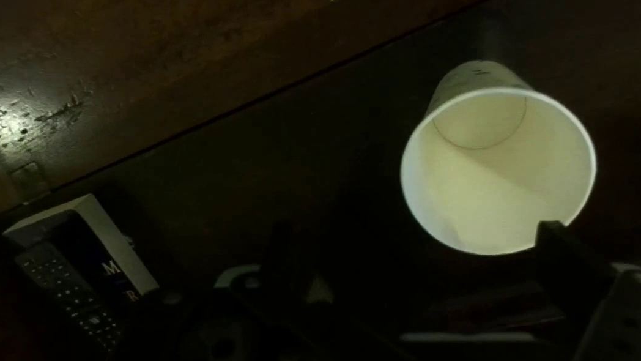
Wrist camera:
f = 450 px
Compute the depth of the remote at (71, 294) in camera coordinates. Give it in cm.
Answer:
About 42.2cm.
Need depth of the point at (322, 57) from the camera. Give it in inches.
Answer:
About 12.5in.
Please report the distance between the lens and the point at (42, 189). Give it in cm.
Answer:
About 44.6cm.
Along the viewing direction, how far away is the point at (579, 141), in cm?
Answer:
About 19.2cm.
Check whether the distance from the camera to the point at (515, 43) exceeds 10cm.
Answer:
Yes.
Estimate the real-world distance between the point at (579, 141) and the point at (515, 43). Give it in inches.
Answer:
About 4.5in.
